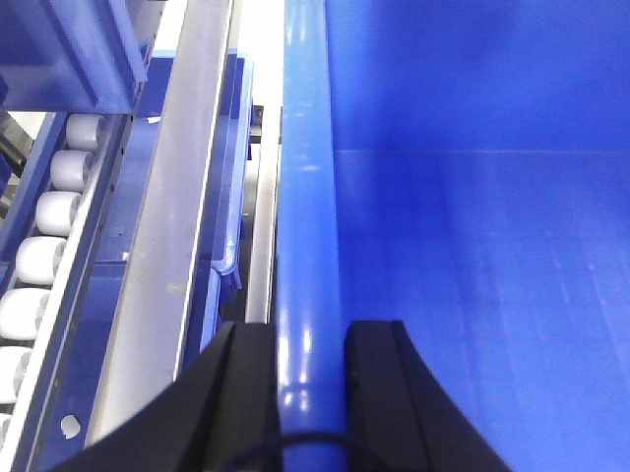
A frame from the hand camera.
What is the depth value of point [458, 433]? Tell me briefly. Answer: About 3.0 in.
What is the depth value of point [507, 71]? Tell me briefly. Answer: About 10.5 in.
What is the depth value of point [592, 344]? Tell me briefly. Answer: About 10.9 in.
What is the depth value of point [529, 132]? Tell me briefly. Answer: About 12.5 in.
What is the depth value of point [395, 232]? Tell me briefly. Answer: About 12.2 in.
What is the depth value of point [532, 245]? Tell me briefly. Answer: About 12.0 in.
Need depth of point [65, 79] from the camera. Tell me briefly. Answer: It's roughly 12.9 in from the lens.
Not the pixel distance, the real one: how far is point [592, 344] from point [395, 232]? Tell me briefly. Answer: Looks like 5.0 in.
